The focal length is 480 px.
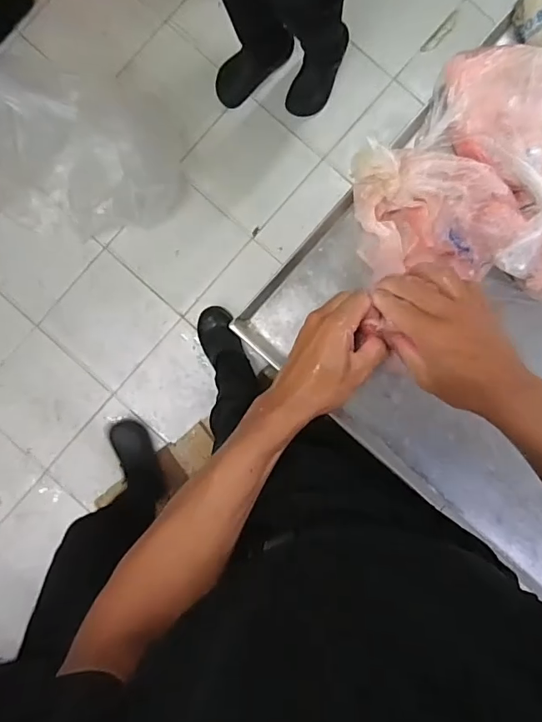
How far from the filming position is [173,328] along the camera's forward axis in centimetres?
137.6

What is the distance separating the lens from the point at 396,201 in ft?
1.633

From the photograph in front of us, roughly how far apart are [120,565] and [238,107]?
1287 mm

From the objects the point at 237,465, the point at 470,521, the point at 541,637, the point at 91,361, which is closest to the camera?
the point at 541,637

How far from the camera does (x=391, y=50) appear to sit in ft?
4.321

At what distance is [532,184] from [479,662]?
41.7 centimetres

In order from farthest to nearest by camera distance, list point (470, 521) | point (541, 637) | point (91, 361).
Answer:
point (91, 361) → point (470, 521) → point (541, 637)

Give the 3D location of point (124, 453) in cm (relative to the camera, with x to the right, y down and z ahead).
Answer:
(-41.5, 26.0, 135.9)

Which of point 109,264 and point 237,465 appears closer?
point 237,465

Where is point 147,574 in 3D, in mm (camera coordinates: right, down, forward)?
(-96, 165, 376)

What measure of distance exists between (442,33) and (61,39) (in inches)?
43.70

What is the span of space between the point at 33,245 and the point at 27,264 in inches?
2.30

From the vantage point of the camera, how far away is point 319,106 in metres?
1.288

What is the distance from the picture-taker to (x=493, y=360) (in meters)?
0.378

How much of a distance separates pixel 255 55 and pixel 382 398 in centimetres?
115.6

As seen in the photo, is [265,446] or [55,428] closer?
[265,446]

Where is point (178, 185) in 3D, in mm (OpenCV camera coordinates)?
(-254, -484, 1301)

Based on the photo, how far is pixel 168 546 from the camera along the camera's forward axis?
382 millimetres

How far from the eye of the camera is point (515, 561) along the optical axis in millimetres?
537

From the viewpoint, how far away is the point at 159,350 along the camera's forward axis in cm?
137.9

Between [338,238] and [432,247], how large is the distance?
0.329ft

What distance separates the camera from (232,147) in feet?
4.391

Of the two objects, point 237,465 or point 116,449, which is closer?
point 237,465
